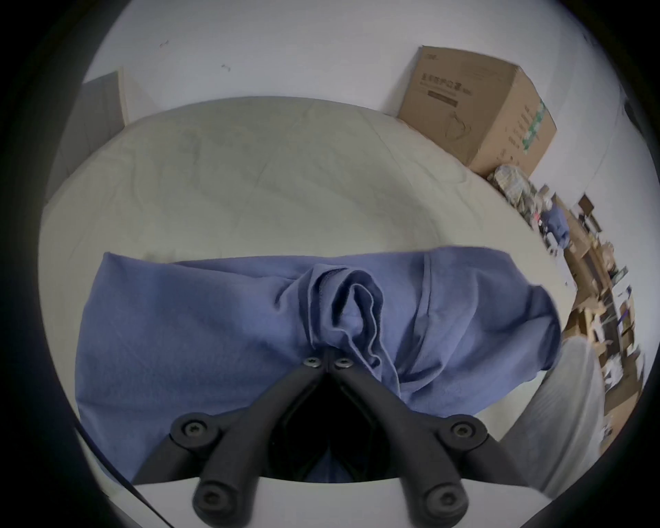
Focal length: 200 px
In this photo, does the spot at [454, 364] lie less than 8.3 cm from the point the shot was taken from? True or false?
False.
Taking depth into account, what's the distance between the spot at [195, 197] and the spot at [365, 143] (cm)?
Approximately 35.1 cm.
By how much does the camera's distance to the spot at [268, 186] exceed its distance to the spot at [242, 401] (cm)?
Approximately 11.8 cm.
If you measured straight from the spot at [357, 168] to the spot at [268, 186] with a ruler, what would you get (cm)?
Approximately 14.4 cm.
